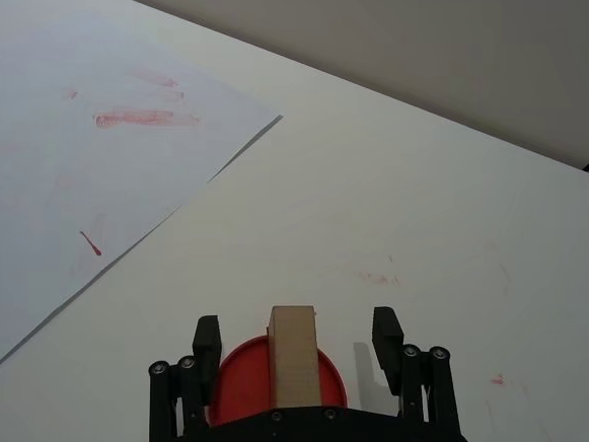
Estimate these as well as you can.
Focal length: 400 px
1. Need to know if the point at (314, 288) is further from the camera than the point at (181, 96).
no
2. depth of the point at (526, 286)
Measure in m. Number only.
0.270
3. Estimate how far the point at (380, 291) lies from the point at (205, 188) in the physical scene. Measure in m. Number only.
0.135
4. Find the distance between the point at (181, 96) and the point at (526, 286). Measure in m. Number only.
0.291
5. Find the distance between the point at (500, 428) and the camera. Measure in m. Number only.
0.213
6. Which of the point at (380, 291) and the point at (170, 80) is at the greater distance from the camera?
point at (170, 80)
